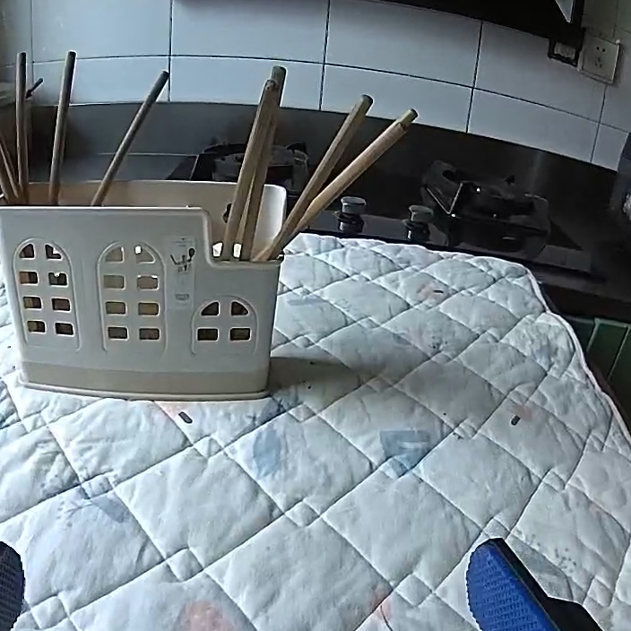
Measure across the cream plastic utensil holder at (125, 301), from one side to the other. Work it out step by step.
Actual size ≈ 15.8 cm
Edge pixels: (136, 181), (136, 396)
Apparent size = 396 - 181 = 215 px
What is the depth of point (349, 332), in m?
0.494
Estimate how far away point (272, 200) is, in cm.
37.3
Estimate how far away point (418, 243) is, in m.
0.761
